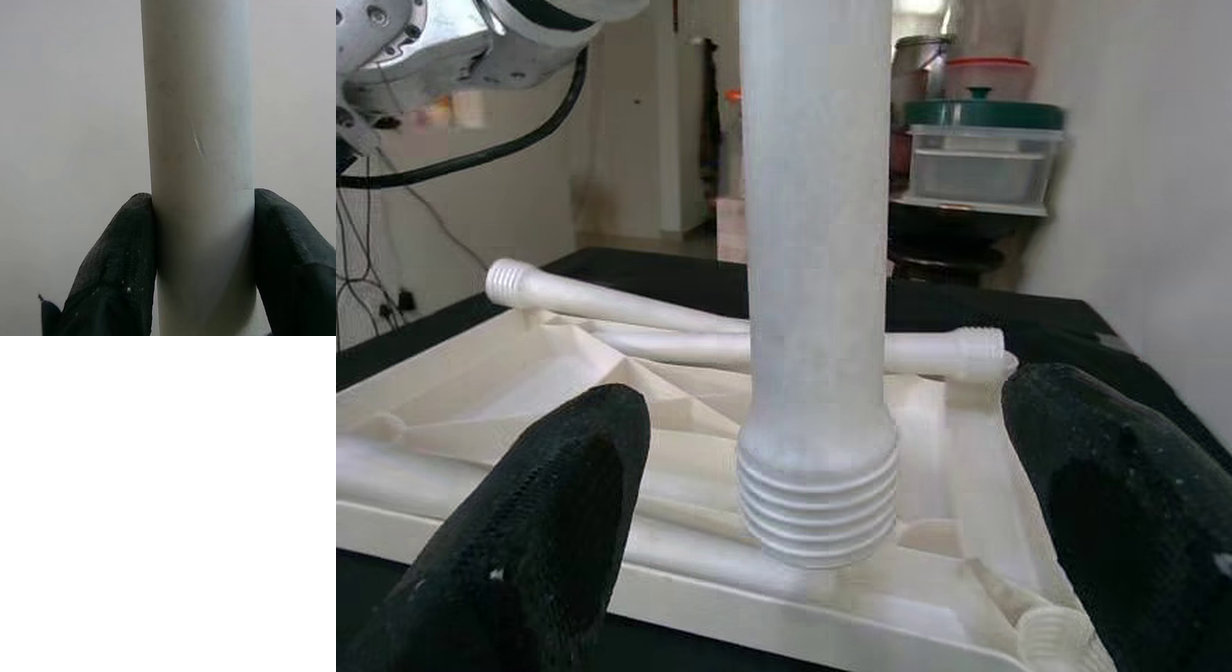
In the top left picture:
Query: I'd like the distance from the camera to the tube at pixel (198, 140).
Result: 2.9 in
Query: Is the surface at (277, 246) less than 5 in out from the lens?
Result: Yes
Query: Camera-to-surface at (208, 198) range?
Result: 2.9 in
